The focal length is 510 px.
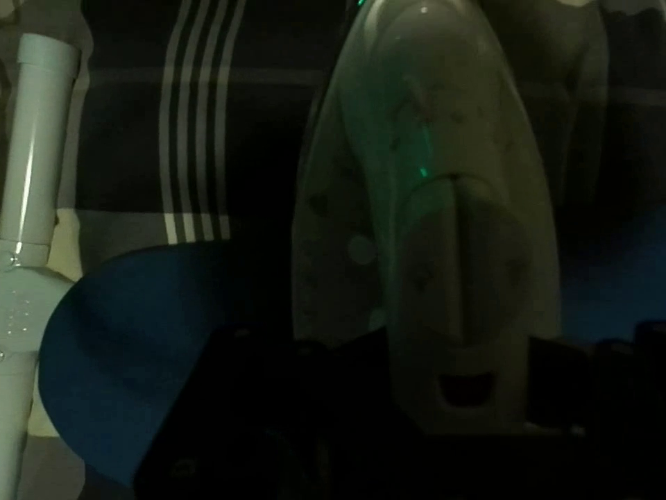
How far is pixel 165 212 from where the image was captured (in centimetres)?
28.6

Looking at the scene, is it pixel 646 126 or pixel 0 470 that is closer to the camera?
pixel 646 126

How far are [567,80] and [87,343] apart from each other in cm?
29.8

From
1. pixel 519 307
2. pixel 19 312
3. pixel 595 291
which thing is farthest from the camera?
pixel 19 312

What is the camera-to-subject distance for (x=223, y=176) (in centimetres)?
28.1

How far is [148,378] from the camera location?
281mm

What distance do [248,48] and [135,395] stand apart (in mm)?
203

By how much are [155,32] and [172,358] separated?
0.606ft

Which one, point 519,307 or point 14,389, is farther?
point 14,389

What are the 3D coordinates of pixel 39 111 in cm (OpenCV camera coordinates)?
(-17.1, -8.1, 29.9)

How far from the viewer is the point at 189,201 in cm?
28.3

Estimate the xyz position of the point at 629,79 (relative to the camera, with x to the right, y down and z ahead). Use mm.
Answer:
(160, -92, 275)

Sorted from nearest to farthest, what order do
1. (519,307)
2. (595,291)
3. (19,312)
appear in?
(519,307) → (595,291) → (19,312)

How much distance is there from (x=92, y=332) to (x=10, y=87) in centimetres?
17.0

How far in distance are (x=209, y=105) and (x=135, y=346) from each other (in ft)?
0.45

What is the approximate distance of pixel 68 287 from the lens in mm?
305

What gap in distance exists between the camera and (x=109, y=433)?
284mm

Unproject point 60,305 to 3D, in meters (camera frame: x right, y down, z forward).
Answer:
(-0.150, 0.031, 0.280)

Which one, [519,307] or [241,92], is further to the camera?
[241,92]

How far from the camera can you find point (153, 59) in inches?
11.37

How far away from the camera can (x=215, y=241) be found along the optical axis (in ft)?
0.91

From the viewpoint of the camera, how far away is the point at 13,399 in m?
0.32

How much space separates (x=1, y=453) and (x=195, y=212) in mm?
200
